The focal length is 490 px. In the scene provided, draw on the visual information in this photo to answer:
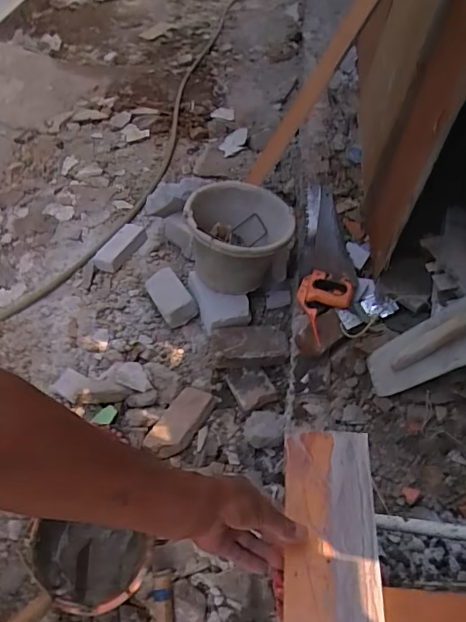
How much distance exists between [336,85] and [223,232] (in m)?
1.063

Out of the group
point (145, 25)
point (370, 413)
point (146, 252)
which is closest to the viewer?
point (370, 413)

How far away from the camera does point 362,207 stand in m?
1.513

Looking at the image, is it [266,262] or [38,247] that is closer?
[266,262]

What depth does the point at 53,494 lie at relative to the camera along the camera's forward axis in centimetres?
38.9

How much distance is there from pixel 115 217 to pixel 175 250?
0.956ft

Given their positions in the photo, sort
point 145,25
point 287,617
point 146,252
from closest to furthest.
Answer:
point 287,617, point 146,252, point 145,25

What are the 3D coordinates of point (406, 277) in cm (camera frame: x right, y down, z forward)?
(44.0, -8.5, 125.9)

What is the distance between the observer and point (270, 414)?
1255mm

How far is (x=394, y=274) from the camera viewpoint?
1270mm

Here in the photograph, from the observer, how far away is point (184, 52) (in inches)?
89.76

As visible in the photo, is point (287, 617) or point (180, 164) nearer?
point (287, 617)

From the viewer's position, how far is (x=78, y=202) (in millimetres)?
1735

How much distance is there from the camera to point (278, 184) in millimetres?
1794

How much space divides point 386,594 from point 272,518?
0.143 metres

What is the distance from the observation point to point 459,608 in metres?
0.517

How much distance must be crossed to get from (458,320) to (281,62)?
68.54 inches

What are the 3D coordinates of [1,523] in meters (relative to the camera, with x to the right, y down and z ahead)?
(-0.533, 0.487, 1.146)

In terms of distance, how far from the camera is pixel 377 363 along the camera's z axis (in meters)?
1.209

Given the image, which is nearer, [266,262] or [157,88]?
[266,262]

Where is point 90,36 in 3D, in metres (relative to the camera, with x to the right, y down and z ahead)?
(-0.671, -1.293, 2.261)

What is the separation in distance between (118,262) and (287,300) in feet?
1.777

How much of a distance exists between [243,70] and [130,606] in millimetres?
2131
